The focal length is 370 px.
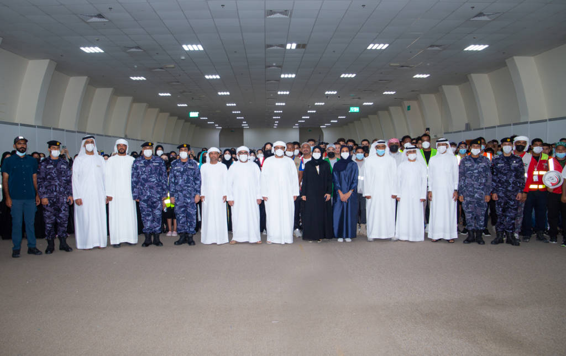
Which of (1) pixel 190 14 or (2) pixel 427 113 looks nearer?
(1) pixel 190 14

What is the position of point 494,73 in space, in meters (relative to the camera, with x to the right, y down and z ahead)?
(8.93, -4.42, 15.45)

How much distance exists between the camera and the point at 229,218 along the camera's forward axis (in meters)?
8.23

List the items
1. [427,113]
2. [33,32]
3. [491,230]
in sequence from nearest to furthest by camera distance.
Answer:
1. [491,230]
2. [33,32]
3. [427,113]

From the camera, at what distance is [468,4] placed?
853 centimetres

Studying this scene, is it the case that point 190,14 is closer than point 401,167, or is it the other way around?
point 401,167

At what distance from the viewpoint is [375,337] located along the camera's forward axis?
3.01 m

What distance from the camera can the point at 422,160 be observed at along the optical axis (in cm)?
711

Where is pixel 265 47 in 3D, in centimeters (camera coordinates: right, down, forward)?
(-55, -414, 1159)

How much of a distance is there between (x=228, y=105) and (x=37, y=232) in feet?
54.8

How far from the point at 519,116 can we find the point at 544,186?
9.51 m

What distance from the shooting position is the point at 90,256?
5.91 metres

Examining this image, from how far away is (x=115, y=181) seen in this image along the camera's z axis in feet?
21.8

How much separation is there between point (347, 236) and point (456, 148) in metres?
4.61

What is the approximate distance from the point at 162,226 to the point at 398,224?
16.3 ft

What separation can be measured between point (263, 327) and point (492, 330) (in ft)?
6.40

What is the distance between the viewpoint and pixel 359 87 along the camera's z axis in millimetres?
18031

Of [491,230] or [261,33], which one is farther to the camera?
[261,33]

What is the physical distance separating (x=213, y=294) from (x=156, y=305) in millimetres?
611

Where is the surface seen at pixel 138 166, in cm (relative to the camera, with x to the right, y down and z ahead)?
(-262, -22, 663)

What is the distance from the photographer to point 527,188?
21.9 feet

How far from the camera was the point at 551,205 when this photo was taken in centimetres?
661

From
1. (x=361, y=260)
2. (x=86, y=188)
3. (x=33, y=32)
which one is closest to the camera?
(x=361, y=260)
